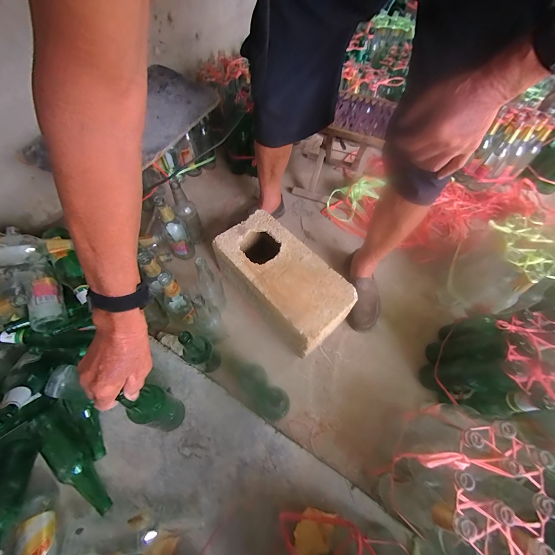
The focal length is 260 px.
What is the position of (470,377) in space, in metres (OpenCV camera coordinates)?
(0.443, 0.231, 0.607)

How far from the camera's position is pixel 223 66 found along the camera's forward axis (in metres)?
1.06

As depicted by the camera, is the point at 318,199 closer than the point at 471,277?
No

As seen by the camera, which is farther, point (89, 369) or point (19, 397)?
point (19, 397)

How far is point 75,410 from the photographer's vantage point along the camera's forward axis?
61.2 centimetres

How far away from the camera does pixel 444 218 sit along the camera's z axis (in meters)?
1.03

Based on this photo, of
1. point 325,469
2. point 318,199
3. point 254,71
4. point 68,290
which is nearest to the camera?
point 254,71

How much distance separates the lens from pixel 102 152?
0.779 ft

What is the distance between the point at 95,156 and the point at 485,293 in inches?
38.07

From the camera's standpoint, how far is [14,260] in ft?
2.15

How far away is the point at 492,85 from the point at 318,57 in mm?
302

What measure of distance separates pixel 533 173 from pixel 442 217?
0.51 m

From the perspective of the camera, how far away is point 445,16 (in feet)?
1.25

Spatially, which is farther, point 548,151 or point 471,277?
point 548,151

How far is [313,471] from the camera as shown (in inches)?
24.70

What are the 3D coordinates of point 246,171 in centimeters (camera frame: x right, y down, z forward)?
(-13.1, -45.4, 113.1)

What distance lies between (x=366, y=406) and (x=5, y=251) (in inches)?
39.26

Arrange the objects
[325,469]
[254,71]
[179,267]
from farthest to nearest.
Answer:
[179,267] → [325,469] → [254,71]

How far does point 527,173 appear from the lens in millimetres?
1148

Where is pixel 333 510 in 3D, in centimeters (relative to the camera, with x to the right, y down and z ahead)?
(12.5, 52.5, 59.5)

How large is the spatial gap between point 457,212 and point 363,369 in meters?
0.74

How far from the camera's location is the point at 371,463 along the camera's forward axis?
0.66m

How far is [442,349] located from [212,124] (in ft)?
3.57
